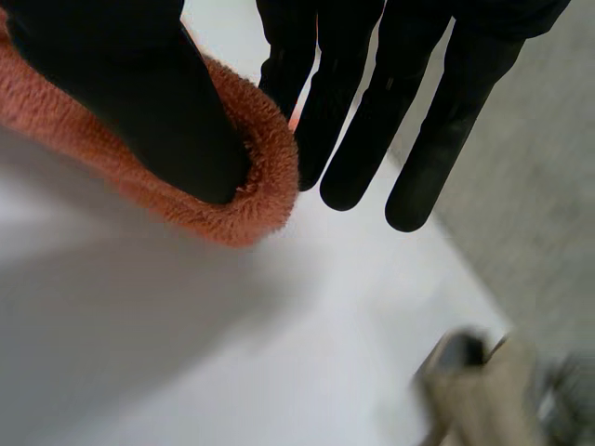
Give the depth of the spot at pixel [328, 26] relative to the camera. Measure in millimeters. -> roughly 121 millimeters
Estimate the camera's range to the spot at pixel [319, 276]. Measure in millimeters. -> roughly 255 millimeters
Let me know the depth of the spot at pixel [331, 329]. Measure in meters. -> roughly 0.231 meters
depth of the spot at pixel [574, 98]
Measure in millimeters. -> roughly 495 millimeters
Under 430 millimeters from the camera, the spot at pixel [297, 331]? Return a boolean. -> true
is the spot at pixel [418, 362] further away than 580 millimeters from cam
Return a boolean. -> false
